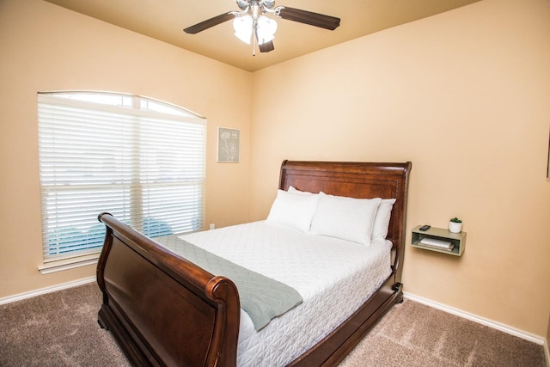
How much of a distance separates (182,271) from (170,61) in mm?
2973

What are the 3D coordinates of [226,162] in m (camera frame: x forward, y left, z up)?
(4.09, 0.72, 0.32)

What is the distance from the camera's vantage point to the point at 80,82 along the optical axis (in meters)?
2.75

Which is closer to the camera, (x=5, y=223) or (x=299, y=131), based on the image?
(x=5, y=223)

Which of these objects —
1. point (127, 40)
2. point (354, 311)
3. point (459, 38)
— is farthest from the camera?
point (127, 40)

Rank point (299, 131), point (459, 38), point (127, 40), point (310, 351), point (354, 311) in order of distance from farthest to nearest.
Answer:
1. point (299, 131)
2. point (127, 40)
3. point (459, 38)
4. point (354, 311)
5. point (310, 351)

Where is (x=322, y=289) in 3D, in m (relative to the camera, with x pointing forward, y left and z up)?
(1.69, -0.29, -0.64)

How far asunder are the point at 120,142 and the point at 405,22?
3208 mm

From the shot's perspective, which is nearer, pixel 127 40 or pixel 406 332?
pixel 406 332

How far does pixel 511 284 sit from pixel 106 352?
124 inches

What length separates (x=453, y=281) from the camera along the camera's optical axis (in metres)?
2.56

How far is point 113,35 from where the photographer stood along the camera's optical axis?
291cm

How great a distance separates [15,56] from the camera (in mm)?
2416

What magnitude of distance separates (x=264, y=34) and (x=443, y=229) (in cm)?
231

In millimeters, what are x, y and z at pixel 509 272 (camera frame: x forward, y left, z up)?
(2277, -1924, -727)

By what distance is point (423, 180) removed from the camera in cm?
271

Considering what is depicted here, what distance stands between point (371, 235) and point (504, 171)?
3.89 ft

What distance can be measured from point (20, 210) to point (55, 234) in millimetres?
364

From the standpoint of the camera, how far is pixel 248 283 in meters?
1.62

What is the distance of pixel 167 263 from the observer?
4.29ft

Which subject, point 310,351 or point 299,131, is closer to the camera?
point 310,351

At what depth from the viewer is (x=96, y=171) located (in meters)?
2.93

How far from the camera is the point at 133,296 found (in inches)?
69.6
